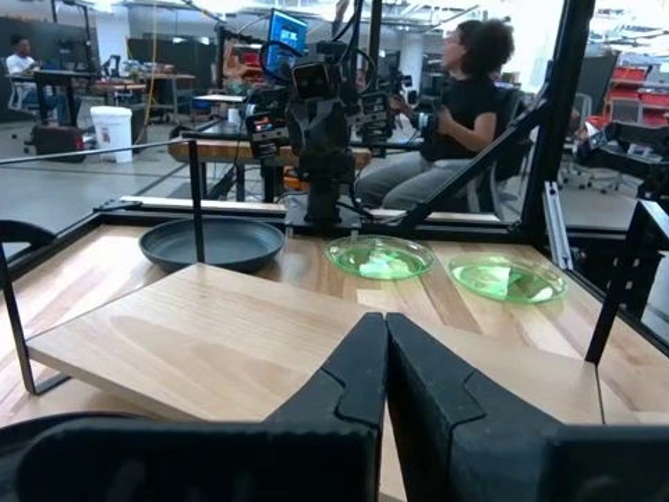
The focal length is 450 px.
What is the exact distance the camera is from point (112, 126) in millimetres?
4509

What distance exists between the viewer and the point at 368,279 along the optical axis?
629 millimetres

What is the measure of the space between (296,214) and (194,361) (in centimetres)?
48.8

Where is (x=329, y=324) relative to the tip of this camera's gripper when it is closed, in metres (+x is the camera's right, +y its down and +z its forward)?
(-0.017, 0.045, 0.296)

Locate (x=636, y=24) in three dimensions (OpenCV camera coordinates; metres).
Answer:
(2.510, -1.884, 3.654)

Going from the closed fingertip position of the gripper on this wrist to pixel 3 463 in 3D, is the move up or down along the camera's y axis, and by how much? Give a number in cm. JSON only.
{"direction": "down", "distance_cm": 11.3}

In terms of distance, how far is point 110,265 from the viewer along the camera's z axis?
62.2 centimetres

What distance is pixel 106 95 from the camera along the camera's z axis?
4.620 m

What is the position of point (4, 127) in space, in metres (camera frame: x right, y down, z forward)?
(-3.541, -1.327, 4.920)

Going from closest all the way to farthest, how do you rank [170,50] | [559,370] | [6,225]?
[559,370]
[6,225]
[170,50]

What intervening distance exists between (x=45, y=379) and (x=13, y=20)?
219.88 inches

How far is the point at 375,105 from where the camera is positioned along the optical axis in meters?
0.592

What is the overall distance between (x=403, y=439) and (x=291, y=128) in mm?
554

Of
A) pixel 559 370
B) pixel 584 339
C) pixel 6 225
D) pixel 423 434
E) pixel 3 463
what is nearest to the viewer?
pixel 423 434

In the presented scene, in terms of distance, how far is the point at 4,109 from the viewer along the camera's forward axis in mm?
4705

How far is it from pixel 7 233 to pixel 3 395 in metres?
0.320

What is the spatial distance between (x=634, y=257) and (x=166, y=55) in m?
4.921

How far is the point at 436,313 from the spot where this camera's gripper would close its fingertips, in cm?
44.8

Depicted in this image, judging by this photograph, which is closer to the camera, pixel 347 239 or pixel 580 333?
pixel 580 333

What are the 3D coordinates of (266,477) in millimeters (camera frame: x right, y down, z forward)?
(-5, 17, 35)

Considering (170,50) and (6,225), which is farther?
(170,50)

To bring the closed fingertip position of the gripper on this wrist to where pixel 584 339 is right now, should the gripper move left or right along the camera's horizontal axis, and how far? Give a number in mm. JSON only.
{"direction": "right", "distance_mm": 268}

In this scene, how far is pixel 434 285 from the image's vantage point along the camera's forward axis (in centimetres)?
61.8

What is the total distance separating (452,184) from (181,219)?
478 millimetres

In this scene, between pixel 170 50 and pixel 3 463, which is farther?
pixel 170 50

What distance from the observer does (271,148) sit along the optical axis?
61.2 centimetres

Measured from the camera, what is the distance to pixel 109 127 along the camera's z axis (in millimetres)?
4511
